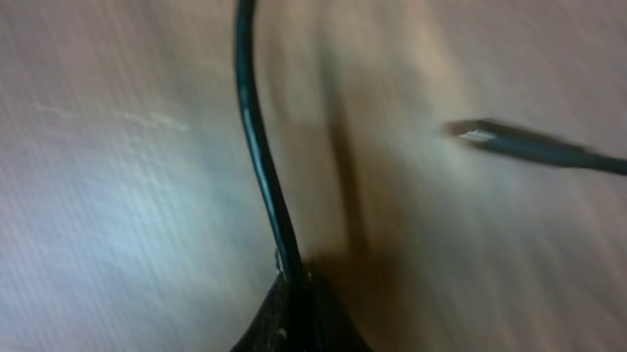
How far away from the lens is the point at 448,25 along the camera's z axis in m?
0.091

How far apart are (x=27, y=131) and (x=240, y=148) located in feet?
0.231

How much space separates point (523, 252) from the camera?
9.3 centimetres

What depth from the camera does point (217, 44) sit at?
9.6 centimetres

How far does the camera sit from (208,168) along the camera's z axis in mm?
98

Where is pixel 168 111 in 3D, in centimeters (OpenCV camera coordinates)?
(-4.4, -1.9, 9.8)

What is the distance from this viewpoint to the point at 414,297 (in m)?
0.096

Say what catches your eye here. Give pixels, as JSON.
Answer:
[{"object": "looped cable", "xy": [257, 147]}]

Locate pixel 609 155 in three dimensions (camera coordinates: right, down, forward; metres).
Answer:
(0.085, -0.005, 0.090)

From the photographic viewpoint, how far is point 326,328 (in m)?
0.062

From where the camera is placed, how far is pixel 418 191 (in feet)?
0.309

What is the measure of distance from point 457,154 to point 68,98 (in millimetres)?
121

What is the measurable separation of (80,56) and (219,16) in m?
0.046

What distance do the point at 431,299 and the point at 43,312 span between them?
0.126m

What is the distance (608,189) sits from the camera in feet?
0.296
